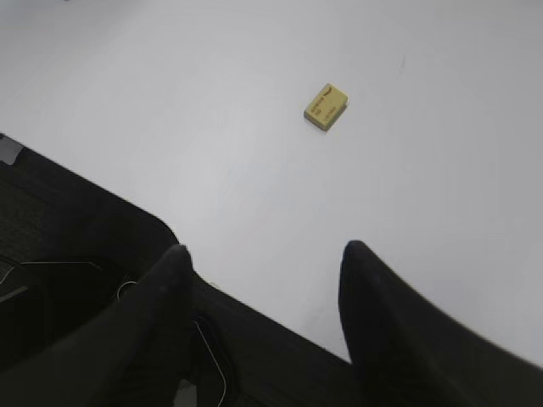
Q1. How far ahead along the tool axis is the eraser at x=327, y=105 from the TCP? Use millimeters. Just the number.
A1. 226

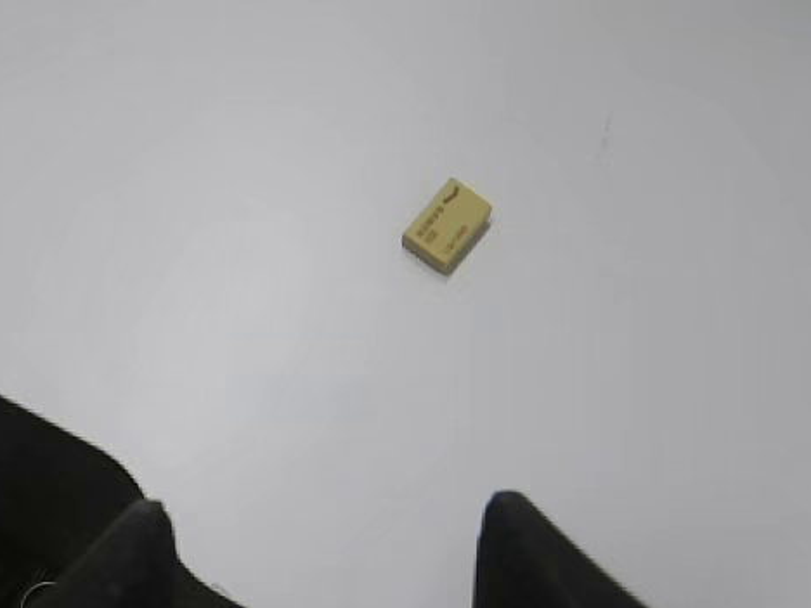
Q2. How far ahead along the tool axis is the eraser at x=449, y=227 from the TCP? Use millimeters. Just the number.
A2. 224

